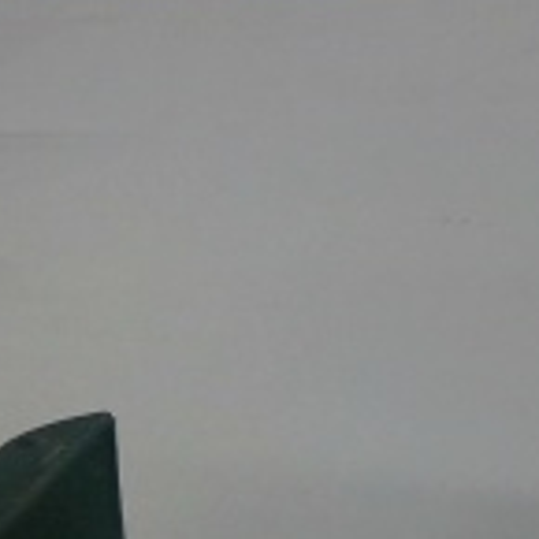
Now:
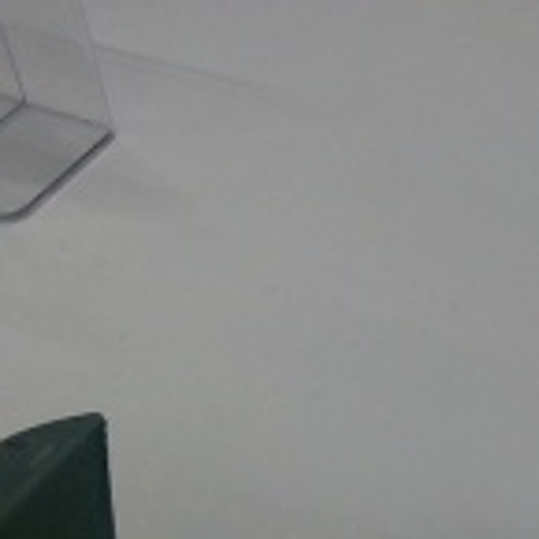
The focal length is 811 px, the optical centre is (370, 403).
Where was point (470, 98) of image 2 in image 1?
[268, 91]
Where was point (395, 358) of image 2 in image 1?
[223, 370]
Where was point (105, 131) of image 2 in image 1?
out of view
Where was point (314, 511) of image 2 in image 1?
out of view
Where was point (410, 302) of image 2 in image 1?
[232, 311]
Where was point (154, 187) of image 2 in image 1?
out of view
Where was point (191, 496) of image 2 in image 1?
out of view
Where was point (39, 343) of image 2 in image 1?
out of view
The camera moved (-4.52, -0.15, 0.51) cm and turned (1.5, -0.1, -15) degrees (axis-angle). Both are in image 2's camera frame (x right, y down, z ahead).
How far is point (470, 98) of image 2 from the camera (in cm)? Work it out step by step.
Match in image 1: (268, 91)
Lens distortion: small
Corrected for the turn = (268, 91) rotated by (-1.5, 0.1, 15) degrees = (351, 100)
Parallax in x = 351 - 470 = -119 px
Pixels from centre = 351 - 370 = -19 px
Depth = (focal length * move right - pixels from centre * move ahead) / parallax = (811 * (-4.52) - (-19) * 0.51) / (-119) = (-3665.72 - (-9.69)) / (-119) = -3656.03 / (-119) = 30.7 cm
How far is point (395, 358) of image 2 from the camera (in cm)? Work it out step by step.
Match in image 1: (223, 370)
Lens distortion: small
Corrected for the turn = (223, 370) rotated by (-1.5, 0.1, 15) degrees = (235, 354)
Parallax in x = 235 - 395 = -160 px
Pixels from centre = 235 - 370 = -135 px
Depth = (focal length * move right - pixels from centre * move ahead) / parallax = (811 * (-4.52) - (-135) * 0.51) / (-160) = (-3665.72 - (-68.85)) / (-160) = -3596.87 / (-160) = 22.5 cm
